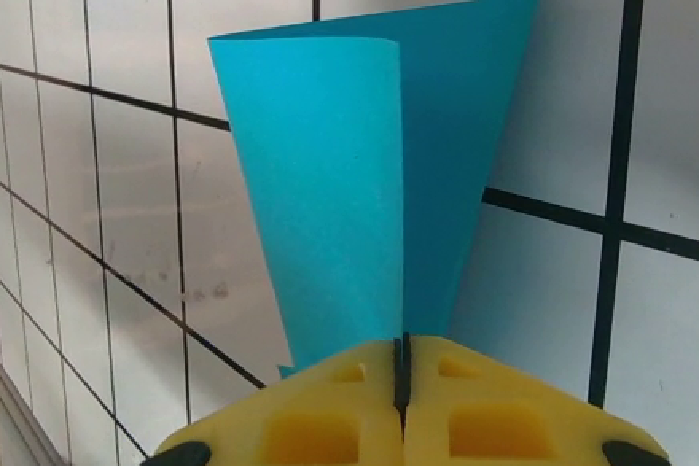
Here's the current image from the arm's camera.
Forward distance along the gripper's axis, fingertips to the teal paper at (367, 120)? 1.3 in.
